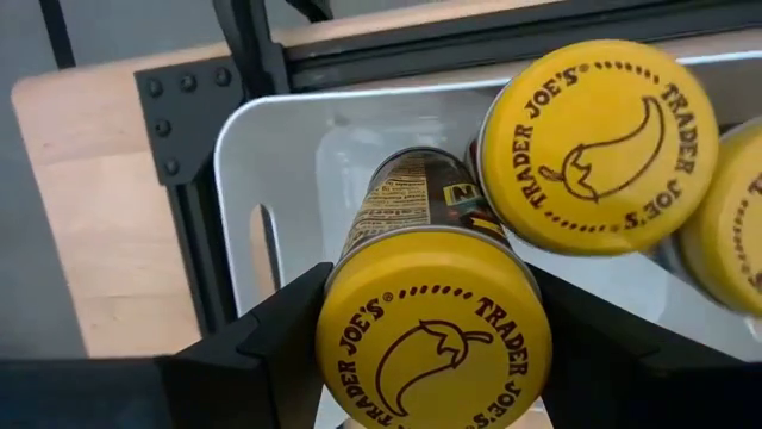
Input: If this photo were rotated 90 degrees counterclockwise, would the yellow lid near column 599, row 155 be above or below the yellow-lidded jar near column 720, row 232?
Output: Below
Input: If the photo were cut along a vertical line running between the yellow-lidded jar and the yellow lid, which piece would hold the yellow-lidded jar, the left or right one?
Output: Right
